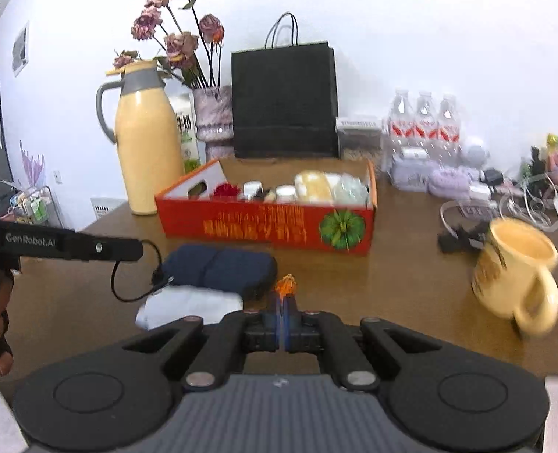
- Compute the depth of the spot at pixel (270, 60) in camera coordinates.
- Approximately 54.2 centimetres.
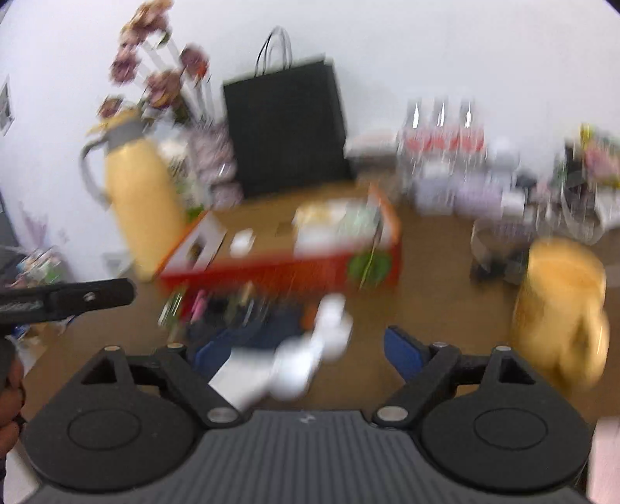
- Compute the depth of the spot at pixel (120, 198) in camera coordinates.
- Approximately 41.4 centimetres.
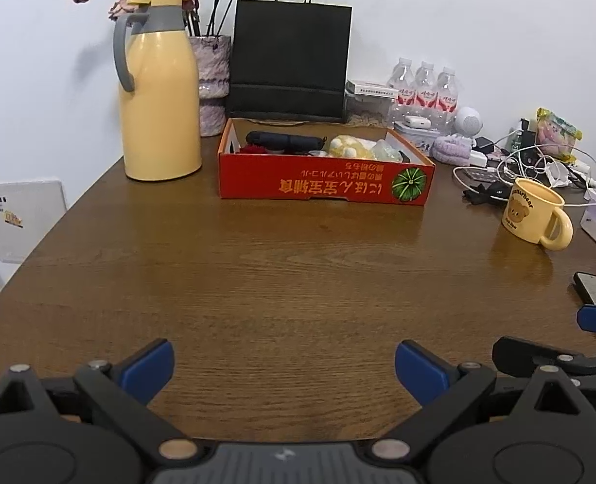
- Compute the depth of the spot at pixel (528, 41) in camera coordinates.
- Approximately 73.3 centimetres.
